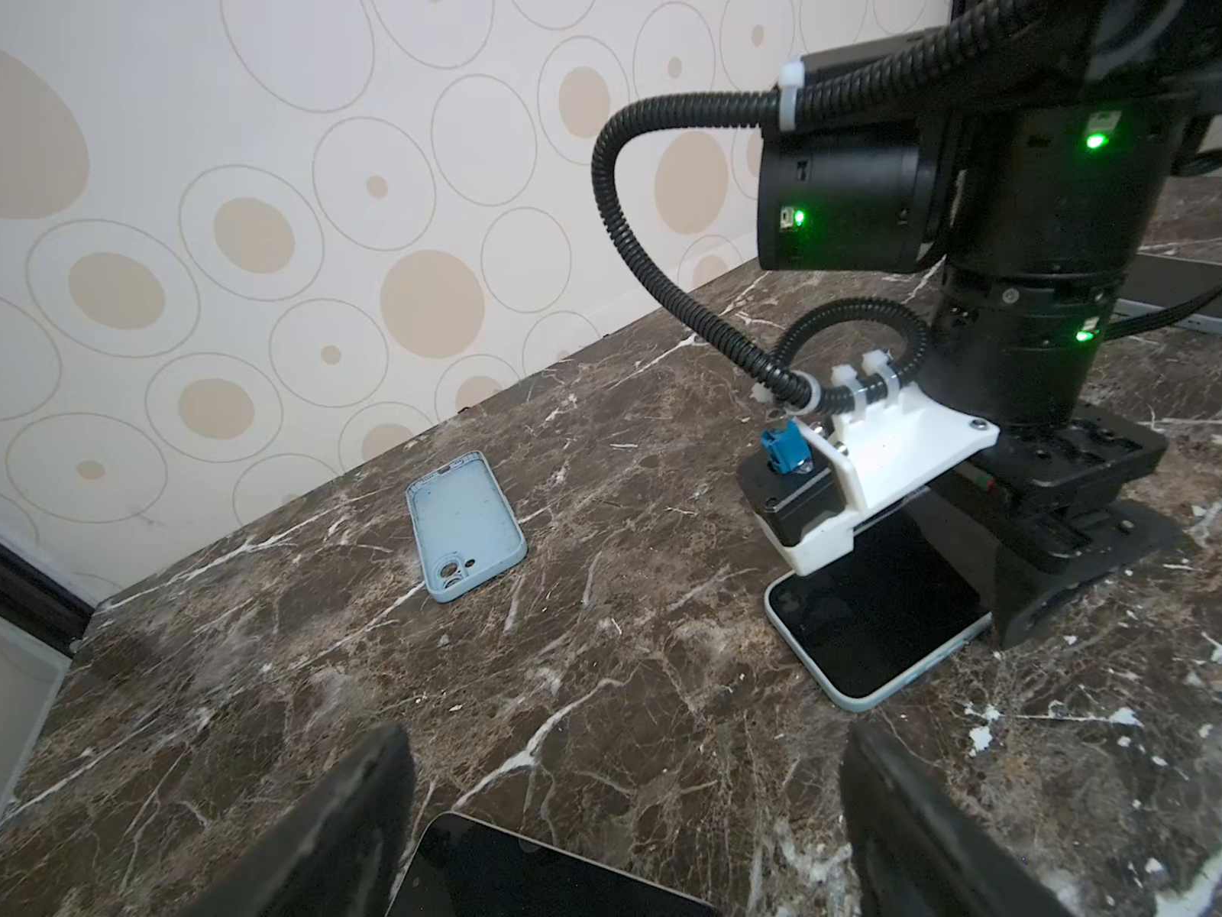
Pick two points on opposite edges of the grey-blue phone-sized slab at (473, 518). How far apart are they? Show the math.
Real size ≈ 7.7 cm
Endpoints: (417, 548), (507, 501)
Apparent size = √((507 − 417)² + (548 − 501)²) = 102 px
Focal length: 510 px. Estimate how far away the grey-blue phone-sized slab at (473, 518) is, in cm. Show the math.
Depth = focal length × real size / apparent size = 510 × 7.7 / 102 = 38.5 cm
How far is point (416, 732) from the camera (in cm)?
29.8
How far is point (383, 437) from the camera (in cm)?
57.5
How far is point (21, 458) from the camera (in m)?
0.44
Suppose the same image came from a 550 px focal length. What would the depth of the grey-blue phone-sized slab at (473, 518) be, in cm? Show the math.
Depth = focal length × real size / apparent size = 550 × 7.7 / 102 = 41.5 cm
